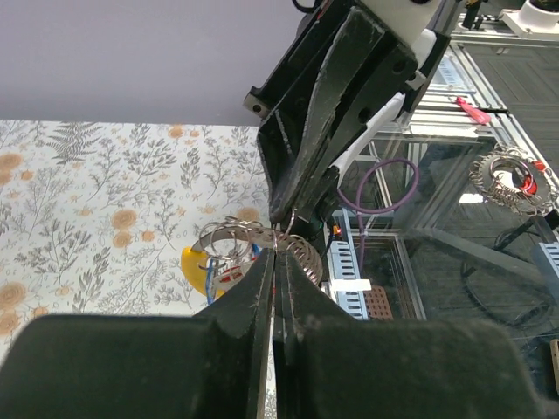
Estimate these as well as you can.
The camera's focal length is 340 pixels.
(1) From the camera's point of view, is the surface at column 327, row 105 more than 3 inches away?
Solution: Yes
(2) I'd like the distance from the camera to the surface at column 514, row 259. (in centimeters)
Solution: 58.2 centimeters
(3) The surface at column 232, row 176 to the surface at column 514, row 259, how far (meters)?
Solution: 0.519 meters
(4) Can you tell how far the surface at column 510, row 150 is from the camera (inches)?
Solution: 28.6 inches
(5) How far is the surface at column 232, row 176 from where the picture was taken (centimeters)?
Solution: 63.1 centimeters
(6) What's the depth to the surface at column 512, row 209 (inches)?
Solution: 25.1 inches
